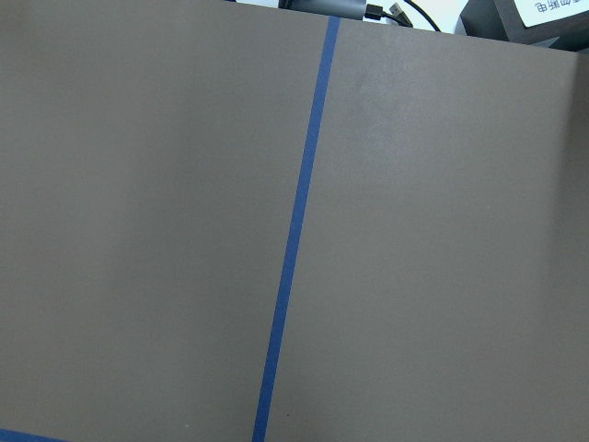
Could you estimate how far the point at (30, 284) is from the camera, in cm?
About 36.1 cm.
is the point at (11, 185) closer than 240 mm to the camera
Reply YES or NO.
NO
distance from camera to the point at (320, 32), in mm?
Approximately 380 mm.
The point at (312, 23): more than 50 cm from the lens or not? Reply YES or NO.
NO
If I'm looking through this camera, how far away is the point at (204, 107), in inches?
Its depth is about 14.7 in.
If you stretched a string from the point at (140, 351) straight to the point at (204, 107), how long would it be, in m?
Estimated: 0.216 m.
